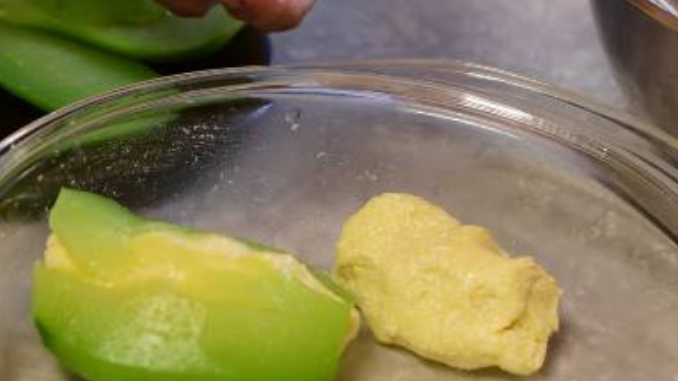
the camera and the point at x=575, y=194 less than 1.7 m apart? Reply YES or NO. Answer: YES
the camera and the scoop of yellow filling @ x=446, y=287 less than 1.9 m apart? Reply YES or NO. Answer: YES
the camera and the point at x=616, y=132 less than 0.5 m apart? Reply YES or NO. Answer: NO
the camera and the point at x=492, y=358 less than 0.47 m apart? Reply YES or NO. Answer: NO
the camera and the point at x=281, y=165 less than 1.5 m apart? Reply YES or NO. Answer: YES
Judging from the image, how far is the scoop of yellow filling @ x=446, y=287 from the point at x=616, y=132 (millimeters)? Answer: 108
